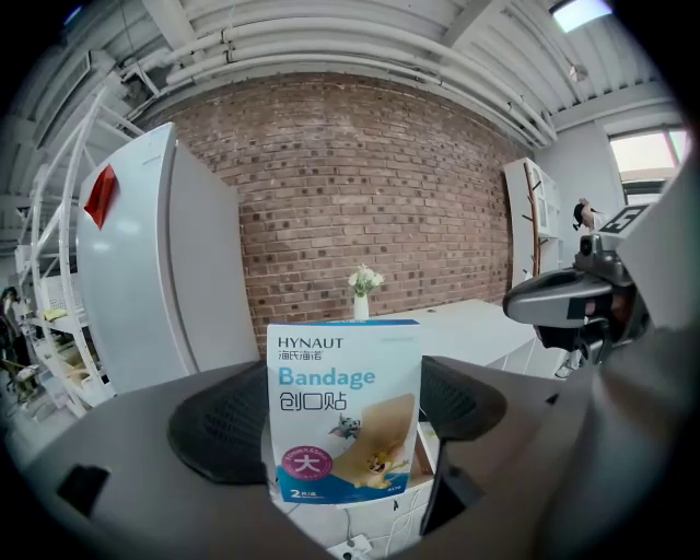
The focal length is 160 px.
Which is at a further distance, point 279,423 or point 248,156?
point 248,156

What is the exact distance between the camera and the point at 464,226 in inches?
41.85

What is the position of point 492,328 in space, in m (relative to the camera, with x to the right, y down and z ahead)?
(0.741, 0.248, 0.668)

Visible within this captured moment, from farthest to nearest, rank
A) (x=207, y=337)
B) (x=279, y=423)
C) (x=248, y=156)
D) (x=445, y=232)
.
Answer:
(x=445, y=232), (x=248, y=156), (x=207, y=337), (x=279, y=423)

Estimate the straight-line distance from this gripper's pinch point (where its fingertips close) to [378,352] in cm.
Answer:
3.4

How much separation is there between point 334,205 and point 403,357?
0.93 meters

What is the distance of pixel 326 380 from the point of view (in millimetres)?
73

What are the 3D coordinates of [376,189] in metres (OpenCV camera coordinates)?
(0.176, -0.544, 0.913)

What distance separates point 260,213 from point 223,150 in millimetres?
523

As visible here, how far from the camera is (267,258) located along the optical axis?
85.9 cm

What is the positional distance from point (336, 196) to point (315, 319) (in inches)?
28.65

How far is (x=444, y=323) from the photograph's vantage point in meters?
0.82

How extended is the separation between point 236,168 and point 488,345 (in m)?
1.56

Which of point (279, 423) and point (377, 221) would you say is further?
point (377, 221)

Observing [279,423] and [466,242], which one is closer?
[279,423]

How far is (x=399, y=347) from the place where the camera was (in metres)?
0.08

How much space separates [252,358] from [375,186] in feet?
3.90

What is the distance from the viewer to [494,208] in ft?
3.64

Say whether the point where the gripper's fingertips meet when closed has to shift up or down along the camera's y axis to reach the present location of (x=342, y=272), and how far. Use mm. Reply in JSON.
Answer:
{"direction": "up", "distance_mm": 96}

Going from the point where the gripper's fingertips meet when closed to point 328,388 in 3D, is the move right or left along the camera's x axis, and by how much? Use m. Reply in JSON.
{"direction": "left", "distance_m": 0.017}

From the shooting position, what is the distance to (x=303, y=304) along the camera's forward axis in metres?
0.93

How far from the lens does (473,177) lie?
3.377 feet

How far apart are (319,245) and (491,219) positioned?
1.45 metres

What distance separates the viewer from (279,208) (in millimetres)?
833

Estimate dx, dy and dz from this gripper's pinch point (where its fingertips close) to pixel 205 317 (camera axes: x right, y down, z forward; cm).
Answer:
(-46.2, 6.7, 31.7)

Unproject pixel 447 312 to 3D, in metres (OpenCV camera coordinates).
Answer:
(0.641, 0.205, 0.954)

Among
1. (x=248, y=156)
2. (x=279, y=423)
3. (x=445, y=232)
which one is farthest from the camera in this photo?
(x=445, y=232)
